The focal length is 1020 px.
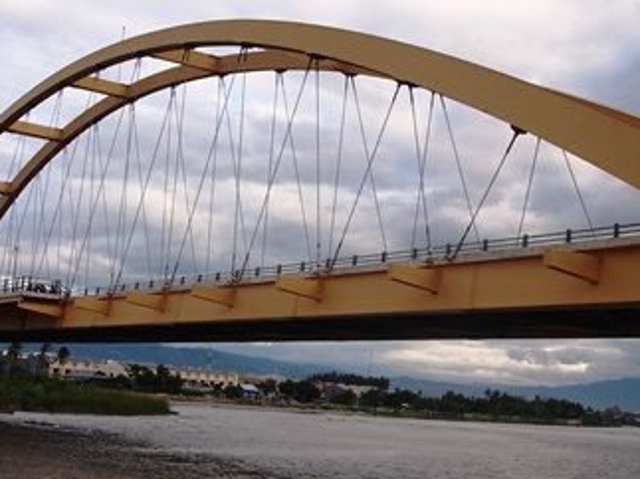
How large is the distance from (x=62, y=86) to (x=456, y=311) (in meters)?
29.3

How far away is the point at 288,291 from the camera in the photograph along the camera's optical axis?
29.8 metres

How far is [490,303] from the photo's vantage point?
939 inches

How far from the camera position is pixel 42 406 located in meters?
78.0

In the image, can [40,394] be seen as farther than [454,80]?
Yes

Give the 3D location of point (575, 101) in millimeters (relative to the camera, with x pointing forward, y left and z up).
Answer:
(21834, -5376, 2911)

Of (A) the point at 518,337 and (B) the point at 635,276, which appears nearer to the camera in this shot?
(B) the point at 635,276

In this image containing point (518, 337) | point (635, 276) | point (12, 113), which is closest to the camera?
point (635, 276)

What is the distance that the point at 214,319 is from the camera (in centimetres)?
3301

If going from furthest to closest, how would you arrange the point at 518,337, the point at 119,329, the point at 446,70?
the point at 119,329
the point at 518,337
the point at 446,70

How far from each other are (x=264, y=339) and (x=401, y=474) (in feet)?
26.8

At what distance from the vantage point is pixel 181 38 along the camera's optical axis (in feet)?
125

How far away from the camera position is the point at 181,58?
40.4 m

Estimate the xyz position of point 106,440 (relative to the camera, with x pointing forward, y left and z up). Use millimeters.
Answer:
(49721, 10485, -9836)

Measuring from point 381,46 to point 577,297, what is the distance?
915 centimetres

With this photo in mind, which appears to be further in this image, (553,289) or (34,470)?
(34,470)

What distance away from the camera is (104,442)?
4804 centimetres

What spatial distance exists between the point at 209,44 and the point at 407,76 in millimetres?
12222

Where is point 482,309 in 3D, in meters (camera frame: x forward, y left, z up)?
(24.05, -3.76, -1.63)

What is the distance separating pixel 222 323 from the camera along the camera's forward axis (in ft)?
113

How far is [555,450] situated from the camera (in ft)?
250

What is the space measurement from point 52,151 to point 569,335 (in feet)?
114

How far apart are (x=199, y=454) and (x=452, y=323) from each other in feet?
63.8
